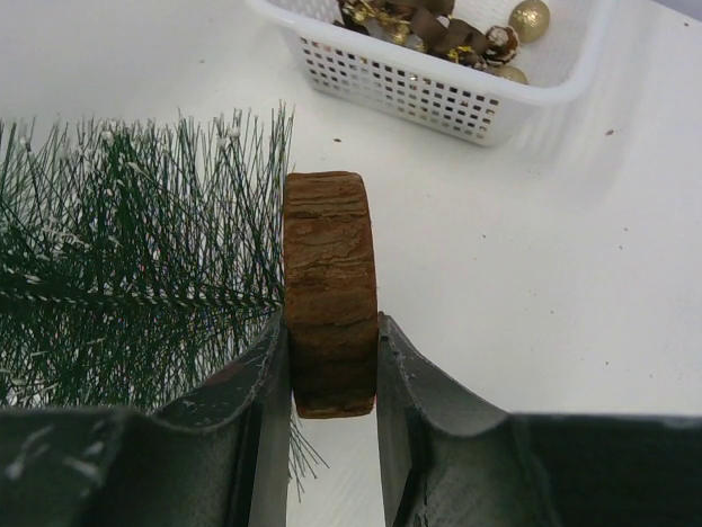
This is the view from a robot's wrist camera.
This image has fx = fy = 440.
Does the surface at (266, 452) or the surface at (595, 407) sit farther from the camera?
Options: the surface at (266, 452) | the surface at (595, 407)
the surface at (595, 407)

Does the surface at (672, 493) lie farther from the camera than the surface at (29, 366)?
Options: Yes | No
No

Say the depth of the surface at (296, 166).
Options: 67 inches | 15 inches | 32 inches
15 inches

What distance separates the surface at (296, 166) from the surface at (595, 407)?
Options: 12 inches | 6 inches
12 inches

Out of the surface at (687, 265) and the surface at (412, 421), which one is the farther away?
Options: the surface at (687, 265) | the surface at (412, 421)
the surface at (687, 265)

